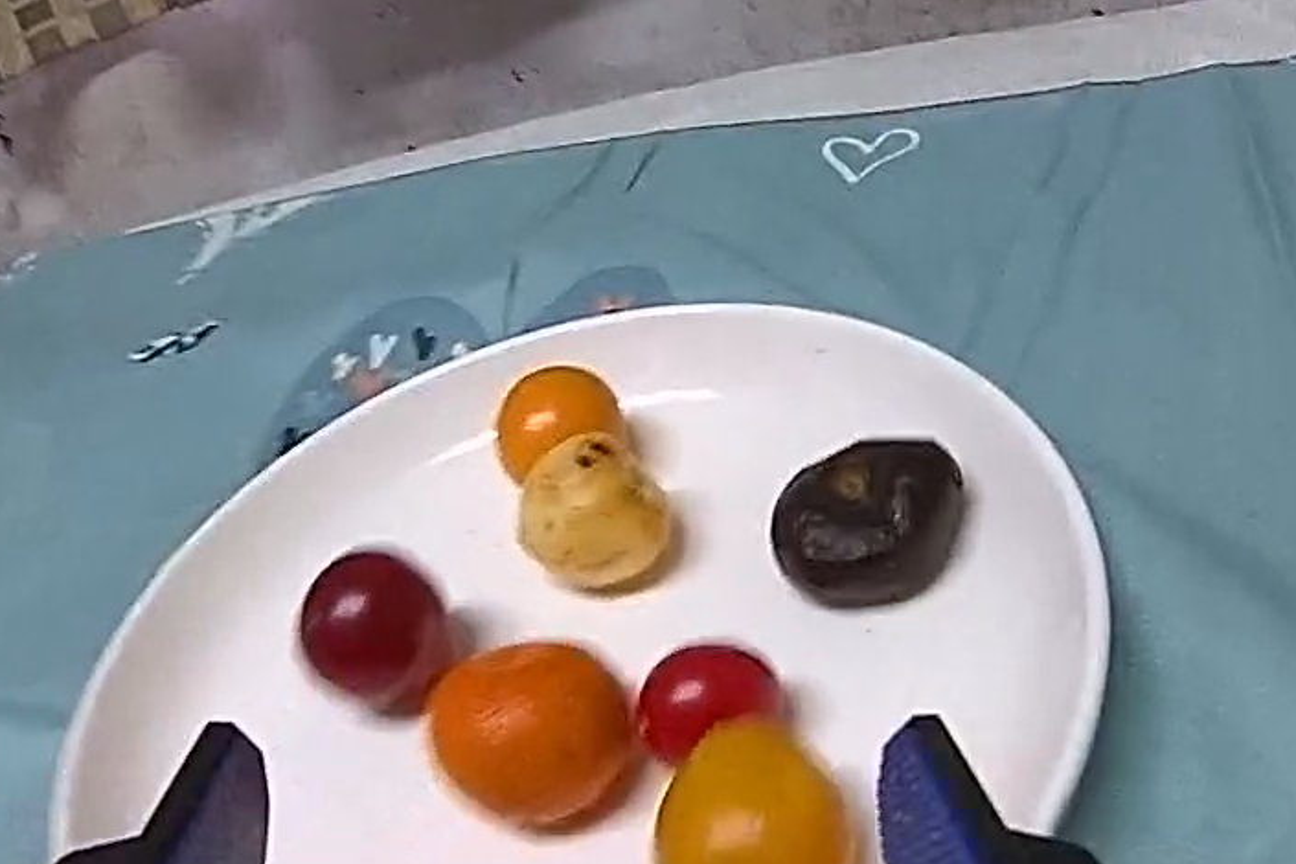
Prompt: Compute the depth of the orange fruit seen at (x=528, y=730) in camera coordinates. I need it in metres.
Response: 0.227 meters.

Prompt: How wide do my fingers need to spread to hold the orange fruit seen at (x=528, y=730) (metres)?
Response: 0.043 meters.

